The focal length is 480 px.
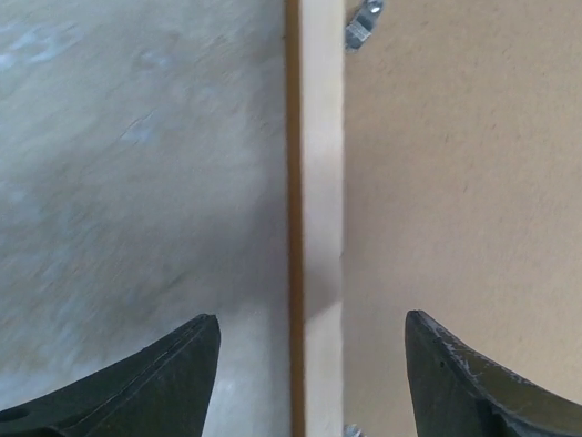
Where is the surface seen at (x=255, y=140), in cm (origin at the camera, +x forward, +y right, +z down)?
(17.3, -1.2, -2.8)

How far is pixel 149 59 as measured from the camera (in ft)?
0.529

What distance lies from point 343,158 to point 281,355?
8.0 centimetres

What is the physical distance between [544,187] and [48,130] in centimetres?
19.9

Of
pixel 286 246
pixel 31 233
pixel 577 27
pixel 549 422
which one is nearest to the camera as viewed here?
pixel 549 422

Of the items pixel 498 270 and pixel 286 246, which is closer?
pixel 286 246

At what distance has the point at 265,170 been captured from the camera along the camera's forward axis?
17.5 cm

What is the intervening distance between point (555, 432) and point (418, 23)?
16.5 centimetres

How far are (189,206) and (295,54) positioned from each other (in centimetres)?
6.4

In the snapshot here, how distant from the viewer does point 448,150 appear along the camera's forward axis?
0.631ft

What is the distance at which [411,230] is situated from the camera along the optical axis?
0.631ft

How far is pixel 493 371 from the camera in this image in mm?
91

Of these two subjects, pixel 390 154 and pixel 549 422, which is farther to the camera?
pixel 390 154

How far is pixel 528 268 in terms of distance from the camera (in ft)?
0.694

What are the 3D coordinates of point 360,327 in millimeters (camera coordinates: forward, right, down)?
(191, 29, 45)

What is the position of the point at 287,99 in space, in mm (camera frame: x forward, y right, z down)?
(174, -1, -43)

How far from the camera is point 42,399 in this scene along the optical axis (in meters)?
0.084

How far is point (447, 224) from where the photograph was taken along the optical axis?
0.196 m

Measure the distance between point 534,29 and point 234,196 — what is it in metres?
0.146

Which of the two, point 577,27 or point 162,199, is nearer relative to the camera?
point 162,199

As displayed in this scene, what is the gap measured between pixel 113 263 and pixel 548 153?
0.610 feet

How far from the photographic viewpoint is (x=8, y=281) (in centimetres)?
15.8

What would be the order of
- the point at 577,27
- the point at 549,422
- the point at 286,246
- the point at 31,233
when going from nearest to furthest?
the point at 549,422
the point at 31,233
the point at 286,246
the point at 577,27
